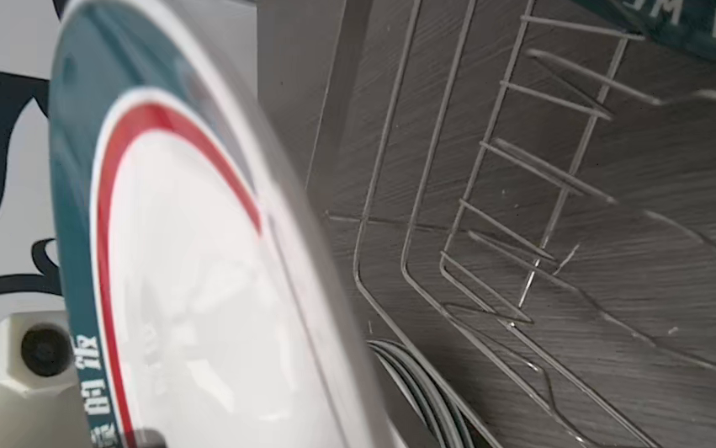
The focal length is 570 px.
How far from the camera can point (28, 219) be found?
0.60 meters

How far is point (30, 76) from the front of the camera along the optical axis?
619 mm

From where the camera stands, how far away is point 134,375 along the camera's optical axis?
17.5 cm

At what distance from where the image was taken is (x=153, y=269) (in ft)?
0.49

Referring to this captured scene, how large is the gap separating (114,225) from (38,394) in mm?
110

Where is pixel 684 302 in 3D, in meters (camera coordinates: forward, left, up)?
(0.240, -0.133, -0.032)

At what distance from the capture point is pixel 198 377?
142 millimetres

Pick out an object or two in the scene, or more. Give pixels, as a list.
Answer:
- lifted plate (236, 387)

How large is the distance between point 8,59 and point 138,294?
578 millimetres

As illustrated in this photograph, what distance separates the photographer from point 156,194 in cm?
13.3

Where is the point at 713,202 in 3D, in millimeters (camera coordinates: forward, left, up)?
(234, -139, 6)

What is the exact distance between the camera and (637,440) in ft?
0.82

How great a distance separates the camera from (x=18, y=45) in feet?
2.03
